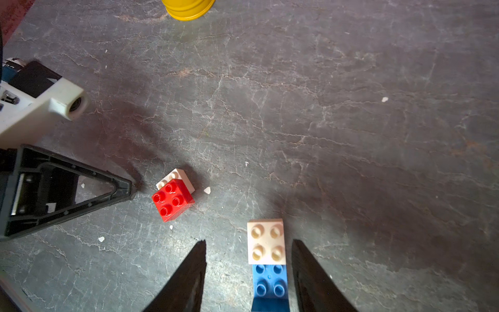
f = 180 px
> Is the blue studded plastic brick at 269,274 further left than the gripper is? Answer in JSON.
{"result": false}
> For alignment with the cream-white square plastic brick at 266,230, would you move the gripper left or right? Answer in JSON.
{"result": "right"}
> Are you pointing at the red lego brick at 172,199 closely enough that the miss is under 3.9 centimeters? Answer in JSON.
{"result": false}
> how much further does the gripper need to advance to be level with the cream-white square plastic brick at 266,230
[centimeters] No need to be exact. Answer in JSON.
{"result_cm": 4}
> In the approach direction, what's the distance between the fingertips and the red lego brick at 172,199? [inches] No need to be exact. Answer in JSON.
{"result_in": 3}
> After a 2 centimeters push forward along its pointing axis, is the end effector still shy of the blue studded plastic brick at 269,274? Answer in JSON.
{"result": true}
